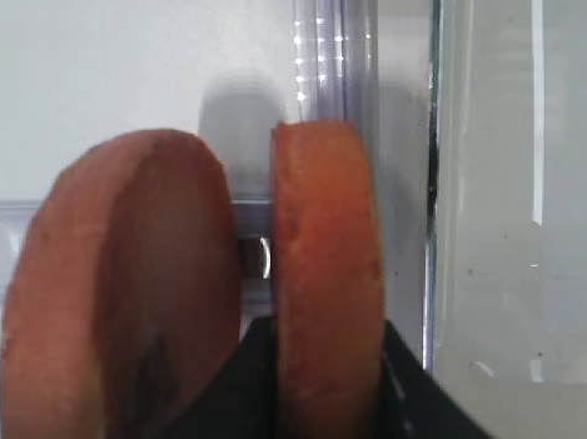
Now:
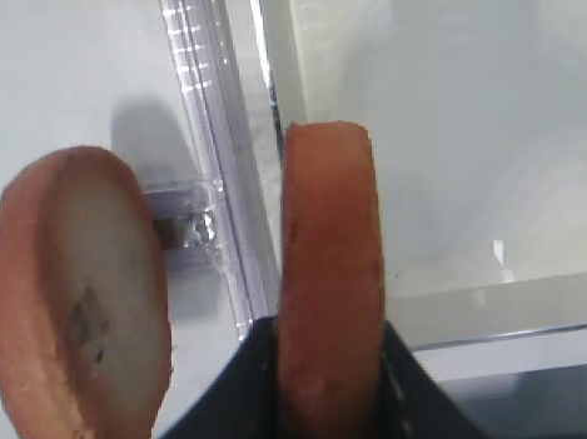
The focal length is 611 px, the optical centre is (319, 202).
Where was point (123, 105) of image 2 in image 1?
[220, 88]
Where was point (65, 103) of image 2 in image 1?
[148, 74]
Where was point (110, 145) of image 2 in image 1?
[195, 136]
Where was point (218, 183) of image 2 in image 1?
hidden
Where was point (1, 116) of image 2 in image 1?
[65, 82]
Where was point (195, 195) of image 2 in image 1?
hidden
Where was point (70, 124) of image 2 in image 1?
[150, 103]
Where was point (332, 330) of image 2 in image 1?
moved
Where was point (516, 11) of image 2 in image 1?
out of view
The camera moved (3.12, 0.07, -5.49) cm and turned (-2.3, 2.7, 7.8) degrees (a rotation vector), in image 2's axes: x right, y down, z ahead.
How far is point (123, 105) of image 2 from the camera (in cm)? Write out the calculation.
Same point in image 1: (220, 88)
Lens distortion: small
Without the rotation = (220, 88) rotated by (2.3, -2.7, -7.8) degrees = (173, 78)
Parallax in x = 173 - 123 = 50 px
Pixels from centre = 173 - 319 = -146 px
Depth = (focal length * move right - pixels from centre * move ahead) / parallax = (611 * 3.12 - (-146) * (-5.49)) / 50 = (1906.32 - 801.54) / 50 = 1104.78 / 50 = 22.1 cm
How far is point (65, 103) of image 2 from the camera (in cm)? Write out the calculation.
Same point in image 1: (148, 74)
Lens distortion: small
Without the rotation = (148, 74) rotated by (2.3, -2.7, -7.8) degrees = (97, 73)
Parallax in x = 97 - 65 = 32 px
Pixels from centre = 97 - 319 = -222 px
Depth = (focal length * move right - pixels from centre * move ahead) / parallax = (611 * 3.12 - (-222) * (-5.49)) / 32 = (1906.32 - 1218.78) / 32 = 687.54 / 32 = 21.5 cm
